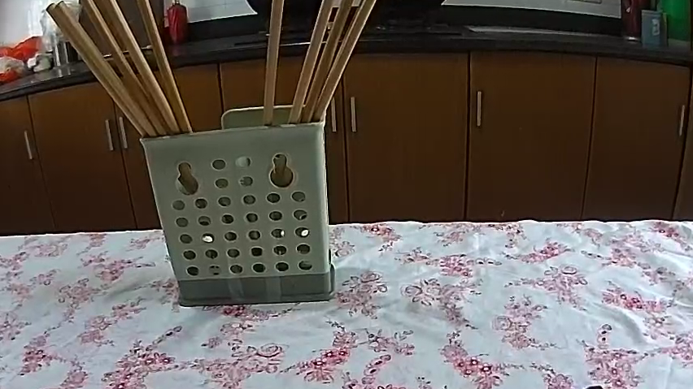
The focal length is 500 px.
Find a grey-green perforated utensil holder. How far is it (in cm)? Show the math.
Pixel: (247, 239)
Opposite edges: (231, 109), (244, 303)
Size in pixels = sqrt((244 - 231)^2 + (303 - 109)^2) = 194 px
Actual size: about 15.4 cm
Depth = focal length * actual size / size in pixels = 500 * 15.4 / 194 = 39.7 cm
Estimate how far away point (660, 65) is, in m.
1.35
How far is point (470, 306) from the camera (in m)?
0.38
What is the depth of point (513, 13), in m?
1.80
